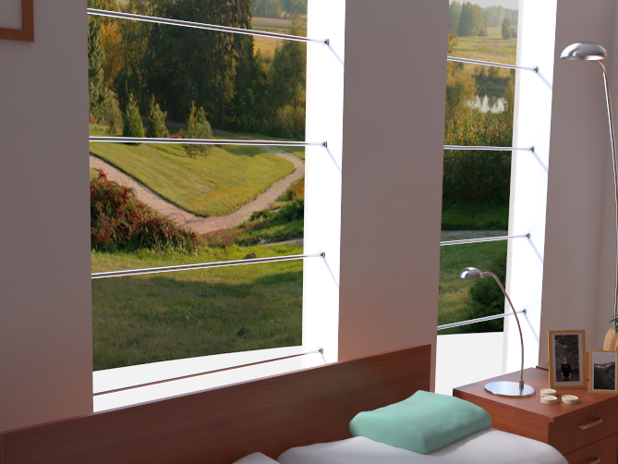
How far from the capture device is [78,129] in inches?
82.9

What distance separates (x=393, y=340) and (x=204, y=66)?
7.74 feet

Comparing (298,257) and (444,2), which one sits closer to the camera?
(298,257)

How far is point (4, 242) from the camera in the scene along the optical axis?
2007 mm

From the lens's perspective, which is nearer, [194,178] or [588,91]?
[588,91]

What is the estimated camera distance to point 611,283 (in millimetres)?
3788

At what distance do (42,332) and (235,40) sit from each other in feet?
9.86

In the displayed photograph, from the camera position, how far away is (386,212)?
2869 mm

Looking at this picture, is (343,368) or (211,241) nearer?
(343,368)

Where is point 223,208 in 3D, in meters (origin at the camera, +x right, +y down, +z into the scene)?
(-0.50, -0.14, 4.82)

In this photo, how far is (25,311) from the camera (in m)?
2.06

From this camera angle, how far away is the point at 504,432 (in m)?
2.33

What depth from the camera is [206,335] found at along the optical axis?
15.9ft

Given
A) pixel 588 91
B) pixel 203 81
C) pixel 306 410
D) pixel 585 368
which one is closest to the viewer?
pixel 306 410

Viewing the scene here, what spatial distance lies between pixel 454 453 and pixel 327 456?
34 cm

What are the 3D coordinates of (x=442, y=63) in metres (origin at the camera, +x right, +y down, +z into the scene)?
(0.49, -0.61, 2.99)

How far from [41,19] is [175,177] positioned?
2.64 m

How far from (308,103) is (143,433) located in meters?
1.30

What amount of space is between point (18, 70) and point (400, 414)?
1.34 meters

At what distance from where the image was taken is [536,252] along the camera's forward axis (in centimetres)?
355

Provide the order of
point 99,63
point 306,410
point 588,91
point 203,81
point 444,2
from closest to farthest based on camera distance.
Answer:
point 306,410, point 444,2, point 588,91, point 99,63, point 203,81

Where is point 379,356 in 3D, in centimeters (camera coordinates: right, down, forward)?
(22, 39, 254)

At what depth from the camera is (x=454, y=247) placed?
18.0 ft
